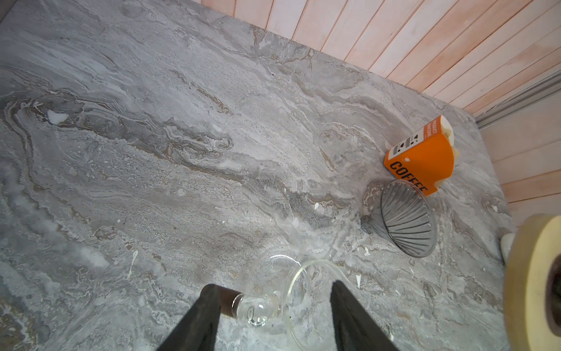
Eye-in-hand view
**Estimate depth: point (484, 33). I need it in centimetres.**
Estimated at 45.5 centimetres.

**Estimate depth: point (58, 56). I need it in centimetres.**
Estimated at 28.4 centimetres.

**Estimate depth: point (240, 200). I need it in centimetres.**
Estimated at 30.4 centimetres.

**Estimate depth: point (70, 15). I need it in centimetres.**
Estimated at 30.9 centimetres.

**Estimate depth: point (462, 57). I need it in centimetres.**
Estimated at 50.3 centimetres.

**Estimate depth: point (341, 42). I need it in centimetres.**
Estimated at 47.5 centimetres.

